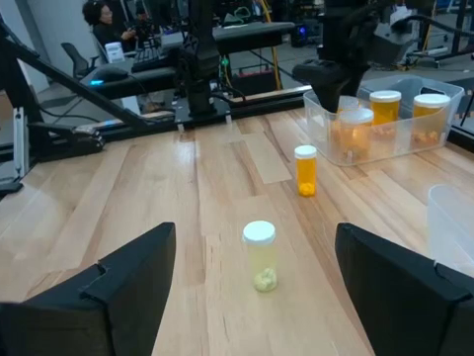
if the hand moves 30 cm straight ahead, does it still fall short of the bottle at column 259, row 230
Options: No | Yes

No

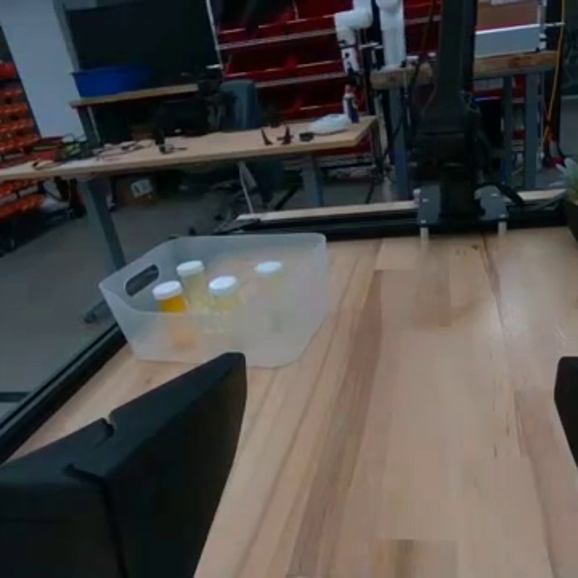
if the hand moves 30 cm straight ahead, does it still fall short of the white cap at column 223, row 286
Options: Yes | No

Yes

